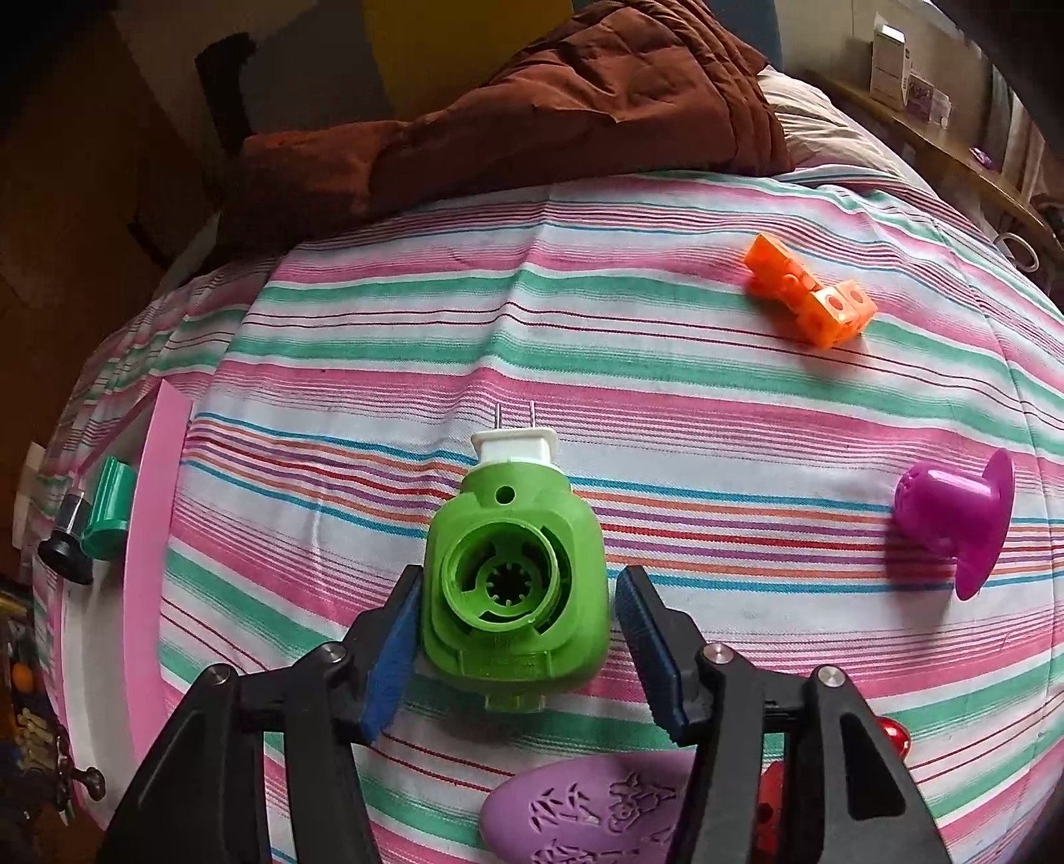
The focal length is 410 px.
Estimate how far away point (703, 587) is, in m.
0.12
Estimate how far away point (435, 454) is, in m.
0.15
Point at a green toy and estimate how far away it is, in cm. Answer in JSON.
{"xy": [515, 607], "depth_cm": 9.3}
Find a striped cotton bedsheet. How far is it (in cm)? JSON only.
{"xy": [737, 460], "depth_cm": 13.1}
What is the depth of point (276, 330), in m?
0.21
